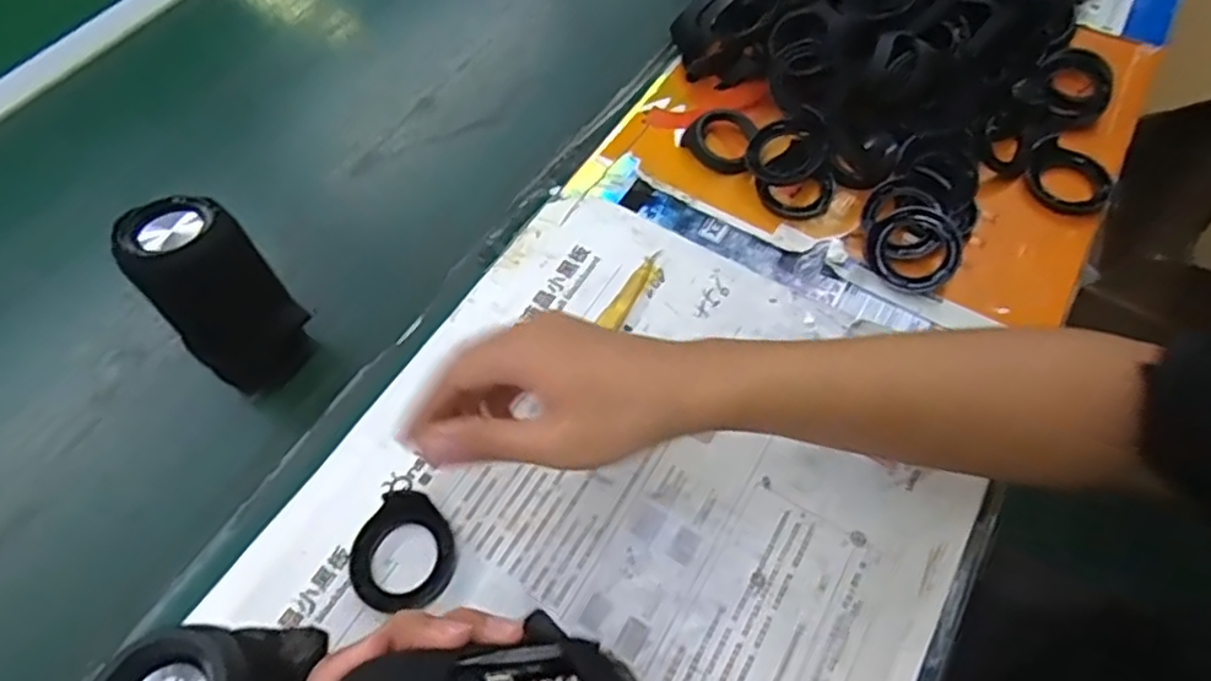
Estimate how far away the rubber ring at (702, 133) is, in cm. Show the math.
Edges: (681, 136), (755, 135)
Physical span: about 6.2 cm
Span in the image = sqrt((755 - 681)^2 + (136 - 135)^2) = 74 px
Focal length: about 730 px
Depth = focal length * physical span / span in the image = 730 * 6.2 / 74 = 61.2 cm
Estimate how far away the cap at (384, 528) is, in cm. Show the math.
Edges: (403, 488), (403, 610)
Physical span: about 7.3 cm
Span in the image = 610 - 488 = 122 px
Depth = focal length * physical span / span in the image = 730 * 7.3 / 122 = 43.7 cm
